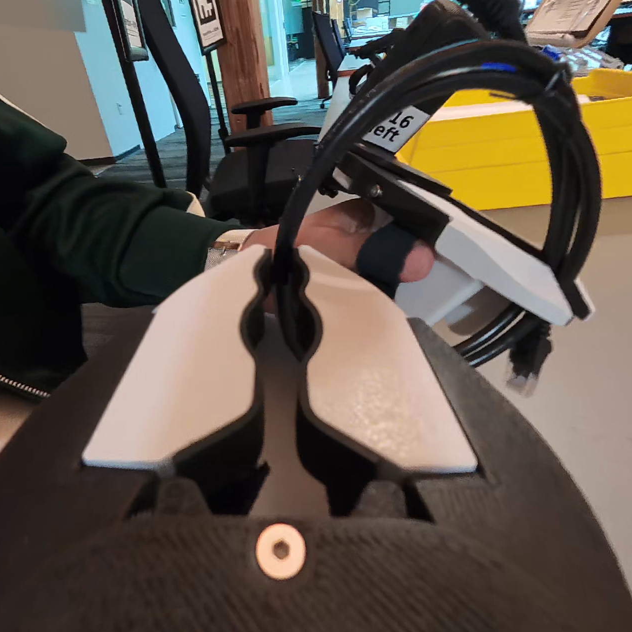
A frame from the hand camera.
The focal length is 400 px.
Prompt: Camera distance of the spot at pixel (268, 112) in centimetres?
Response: 170.3 centimetres

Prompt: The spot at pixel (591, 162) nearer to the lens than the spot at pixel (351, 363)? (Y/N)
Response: N

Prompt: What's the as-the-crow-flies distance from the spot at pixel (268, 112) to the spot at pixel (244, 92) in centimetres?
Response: 13.5 centimetres

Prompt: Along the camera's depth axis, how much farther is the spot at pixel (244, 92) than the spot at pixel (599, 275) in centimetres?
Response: 130.6 centimetres

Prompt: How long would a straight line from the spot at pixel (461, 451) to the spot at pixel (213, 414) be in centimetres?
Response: 4.3 centimetres

